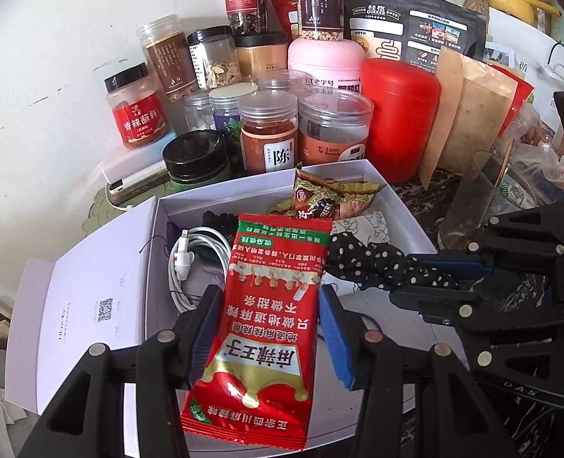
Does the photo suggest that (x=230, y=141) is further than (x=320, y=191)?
Yes

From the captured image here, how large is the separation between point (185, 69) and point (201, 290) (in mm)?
267

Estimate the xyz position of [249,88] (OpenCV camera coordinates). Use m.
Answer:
(-0.036, -0.162, 0.245)

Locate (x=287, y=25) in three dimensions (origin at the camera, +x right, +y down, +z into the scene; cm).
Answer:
(1.2, -30.1, 26.5)

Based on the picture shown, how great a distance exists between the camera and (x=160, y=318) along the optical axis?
16.0cm

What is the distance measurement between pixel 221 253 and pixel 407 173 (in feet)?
0.862

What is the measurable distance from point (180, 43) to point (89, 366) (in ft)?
1.078

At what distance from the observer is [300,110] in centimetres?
23.6

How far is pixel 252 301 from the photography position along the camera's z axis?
0.386ft

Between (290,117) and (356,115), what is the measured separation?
68 mm

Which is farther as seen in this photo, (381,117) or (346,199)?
(381,117)

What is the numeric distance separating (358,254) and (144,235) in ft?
0.552

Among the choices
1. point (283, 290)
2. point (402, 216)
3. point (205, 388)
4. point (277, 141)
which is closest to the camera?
point (205, 388)

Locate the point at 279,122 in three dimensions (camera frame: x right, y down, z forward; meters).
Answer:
(-0.002, -0.102, 0.217)

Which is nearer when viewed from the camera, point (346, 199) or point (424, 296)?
point (424, 296)

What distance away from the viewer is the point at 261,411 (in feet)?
0.283

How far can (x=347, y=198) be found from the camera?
0.218m

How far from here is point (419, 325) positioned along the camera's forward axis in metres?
0.181

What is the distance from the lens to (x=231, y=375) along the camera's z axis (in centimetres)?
9.5

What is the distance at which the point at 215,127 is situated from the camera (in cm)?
27.9

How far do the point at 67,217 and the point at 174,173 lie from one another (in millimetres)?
284

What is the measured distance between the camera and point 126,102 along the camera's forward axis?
224 mm

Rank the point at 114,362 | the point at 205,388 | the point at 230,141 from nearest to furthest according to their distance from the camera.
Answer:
the point at 114,362
the point at 205,388
the point at 230,141
